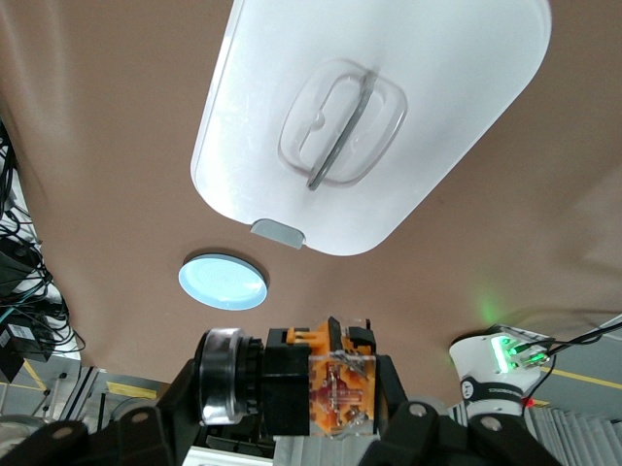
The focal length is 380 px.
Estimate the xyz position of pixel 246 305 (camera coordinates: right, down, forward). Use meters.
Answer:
(-0.146, 0.155, 0.824)

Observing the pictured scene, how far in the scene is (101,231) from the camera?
0.706m

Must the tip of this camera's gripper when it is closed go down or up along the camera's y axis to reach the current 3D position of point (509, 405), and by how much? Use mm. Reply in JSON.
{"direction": "down", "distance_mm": 284}

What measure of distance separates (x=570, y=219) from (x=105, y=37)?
28.15 inches

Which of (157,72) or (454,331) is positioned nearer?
(157,72)

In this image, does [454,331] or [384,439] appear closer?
[384,439]

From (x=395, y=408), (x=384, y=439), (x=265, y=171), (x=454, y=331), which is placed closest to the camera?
(x=384, y=439)

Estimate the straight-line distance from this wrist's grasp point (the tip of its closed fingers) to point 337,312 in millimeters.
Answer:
696

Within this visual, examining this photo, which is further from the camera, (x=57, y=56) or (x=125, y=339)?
(x=125, y=339)

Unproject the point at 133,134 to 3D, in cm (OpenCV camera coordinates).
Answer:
(-26.0, -14.5, 54.1)

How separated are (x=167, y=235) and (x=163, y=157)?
182 millimetres

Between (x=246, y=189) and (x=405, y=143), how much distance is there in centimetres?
17.0

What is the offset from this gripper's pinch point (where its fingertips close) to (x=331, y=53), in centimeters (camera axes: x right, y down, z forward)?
(2.6, -20.3, 13.4)

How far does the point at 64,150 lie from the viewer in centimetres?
57.3

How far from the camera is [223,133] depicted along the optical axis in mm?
355

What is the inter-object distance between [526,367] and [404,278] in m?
0.353

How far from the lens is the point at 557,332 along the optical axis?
847mm

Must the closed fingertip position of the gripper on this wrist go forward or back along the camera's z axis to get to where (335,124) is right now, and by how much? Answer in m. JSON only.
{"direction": "forward", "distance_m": 0.179}

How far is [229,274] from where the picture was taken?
760 millimetres

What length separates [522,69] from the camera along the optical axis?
11.71 inches

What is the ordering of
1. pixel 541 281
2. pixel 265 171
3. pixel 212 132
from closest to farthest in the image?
pixel 212 132 → pixel 265 171 → pixel 541 281

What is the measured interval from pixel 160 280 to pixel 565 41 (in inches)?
31.14

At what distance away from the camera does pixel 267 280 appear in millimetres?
779

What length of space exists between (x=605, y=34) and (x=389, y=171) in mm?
294

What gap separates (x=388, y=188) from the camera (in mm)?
394

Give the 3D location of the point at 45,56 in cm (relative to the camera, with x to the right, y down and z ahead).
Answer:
(-33.4, -22.2, 46.5)

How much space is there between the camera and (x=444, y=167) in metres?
0.371
